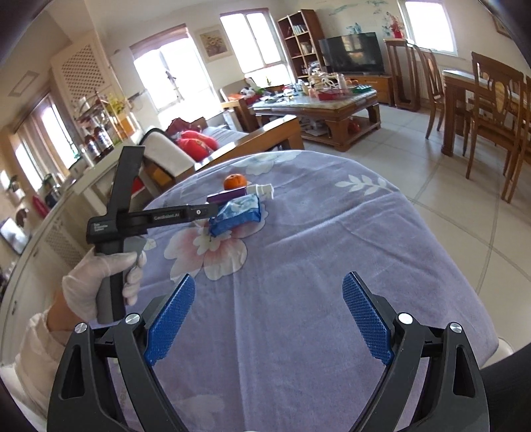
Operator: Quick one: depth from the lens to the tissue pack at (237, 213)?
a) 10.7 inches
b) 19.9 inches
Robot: a
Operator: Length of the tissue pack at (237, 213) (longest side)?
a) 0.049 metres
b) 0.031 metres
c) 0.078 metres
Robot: c
